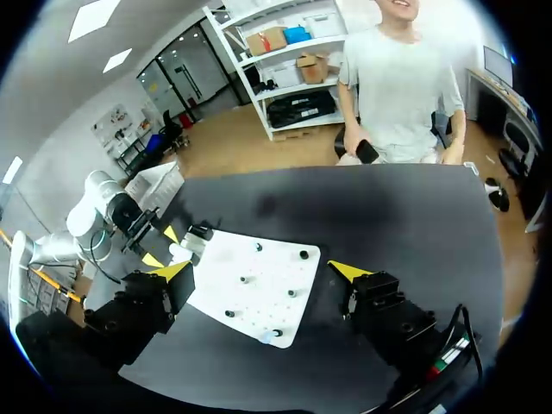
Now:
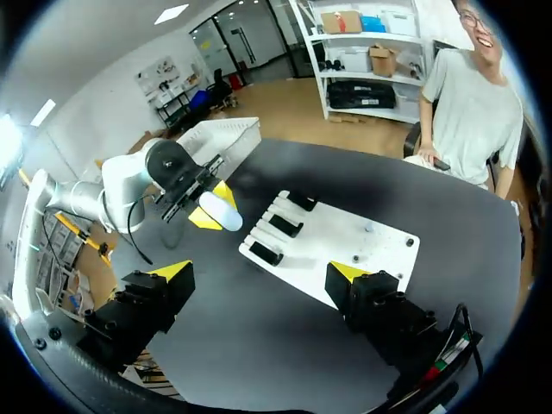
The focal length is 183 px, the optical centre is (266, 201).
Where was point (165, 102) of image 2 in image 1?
[121, 151]
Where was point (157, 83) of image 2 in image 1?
[113, 132]
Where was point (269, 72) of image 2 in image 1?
[216, 104]
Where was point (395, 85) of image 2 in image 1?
[331, 89]
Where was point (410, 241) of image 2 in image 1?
[304, 251]
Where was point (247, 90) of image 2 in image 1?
[197, 126]
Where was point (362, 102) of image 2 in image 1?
[302, 114]
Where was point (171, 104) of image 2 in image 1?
[128, 153]
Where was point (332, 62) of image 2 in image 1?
[266, 83]
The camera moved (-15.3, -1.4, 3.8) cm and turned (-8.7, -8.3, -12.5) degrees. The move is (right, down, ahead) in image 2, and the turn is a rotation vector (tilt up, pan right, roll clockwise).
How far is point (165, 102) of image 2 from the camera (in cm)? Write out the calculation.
In image 1: (121, 151)
Lens distortion: too large to triangulate
Depth ≈ 284.0 cm
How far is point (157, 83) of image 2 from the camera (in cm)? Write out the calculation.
In image 1: (113, 132)
Lens distortion: too large to triangulate
Depth ≈ 282.4 cm
